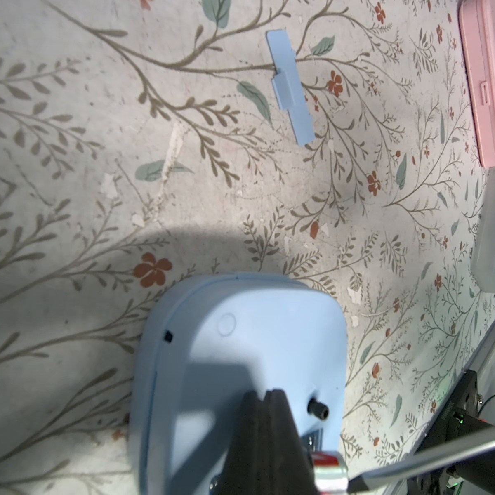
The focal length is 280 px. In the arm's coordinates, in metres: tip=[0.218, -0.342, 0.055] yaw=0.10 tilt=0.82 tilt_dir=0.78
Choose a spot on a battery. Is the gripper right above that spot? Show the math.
Battery: pixel (330, 467)
Spot straight below the gripper: (202, 366)
Offset right in the picture ≈ 0.020 m
Offset up in the picture ≈ -0.022 m
Picture right, in the arm's axes = (cos(yaw), sin(yaw)) = (cos(0.10), sin(0.10)) = (0.995, 0.100)
Picture up, in the arm's axes = (-sin(yaw), cos(yaw)) = (-0.100, 0.995)
Move = offset right * picture right + offset up * picture up = 0.020 * (0.995, 0.100) + (-0.022) * (-0.100, 0.995) = (0.022, -0.020) m
New position = tip + move = (0.218, -0.342) + (0.022, -0.020) = (0.240, -0.362) m
Distance to move = sqrt(0.022^2 + (-0.020)^2) = 0.030 m
Lined up (within 0.02 m)? 0.030 >= 0.02, so no
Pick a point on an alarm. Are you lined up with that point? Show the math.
Alarm: pixel (241, 338)
Spot straight below the gripper: (202, 366)
Offset right in the picture ≈ -0.008 m, after correcting for the viewing angle (in raw pixels, the point is right of the landing spot)
Offset up in the picture ≈ 0.022 m
Picture right, in the arm's axes = (cos(yaw), sin(yaw)) = (cos(0.10), sin(0.10)) = (0.995, 0.100)
Picture up, in the arm's axes = (-sin(yaw), cos(yaw)) = (-0.100, 0.995)
Move = offset right * picture right + offset up * picture up = -0.008 * (0.995, 0.100) + 0.022 * (-0.100, 0.995) = (-0.010, 0.021) m
New position = tip + move = (0.218, -0.342) + (-0.010, 0.021) = (0.208, -0.321) m
Distance to move = sqrt((-0.010)^2 + 0.021^2) = 0.023 m
Lined up (within 0.02 m)? 0.023 >= 0.02, so no
